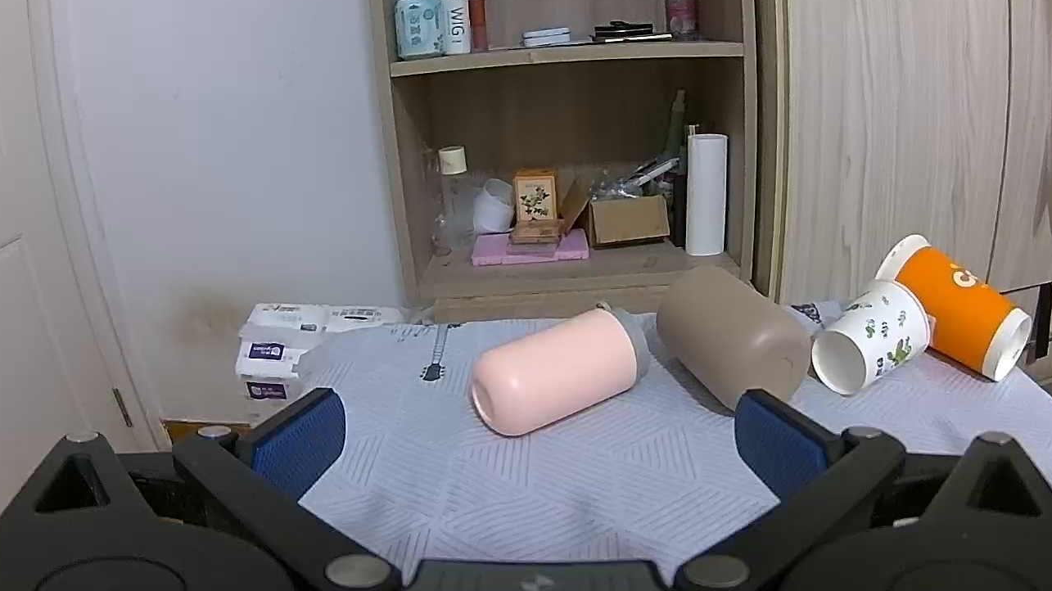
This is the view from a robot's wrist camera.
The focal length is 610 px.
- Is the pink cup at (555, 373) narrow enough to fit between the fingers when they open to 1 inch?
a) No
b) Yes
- a
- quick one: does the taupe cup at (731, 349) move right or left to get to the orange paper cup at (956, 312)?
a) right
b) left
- a
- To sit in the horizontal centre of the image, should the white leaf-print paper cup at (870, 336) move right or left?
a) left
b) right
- a
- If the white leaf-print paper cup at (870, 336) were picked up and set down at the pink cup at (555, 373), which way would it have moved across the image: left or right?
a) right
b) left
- b
